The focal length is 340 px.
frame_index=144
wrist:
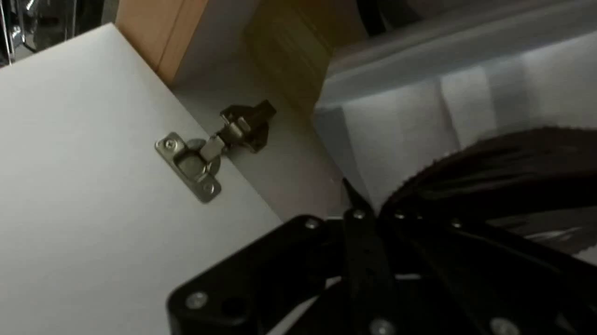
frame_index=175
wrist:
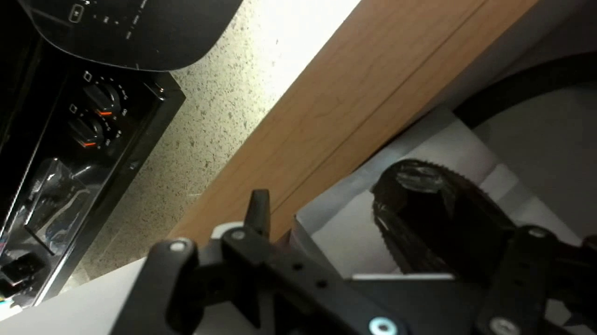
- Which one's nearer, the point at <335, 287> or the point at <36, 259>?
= point at <335, 287>
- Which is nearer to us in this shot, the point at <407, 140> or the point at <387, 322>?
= point at <387, 322>
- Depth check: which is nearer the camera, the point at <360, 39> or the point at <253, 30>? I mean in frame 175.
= point at <360, 39>
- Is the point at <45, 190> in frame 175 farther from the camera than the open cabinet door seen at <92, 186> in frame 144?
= Yes.
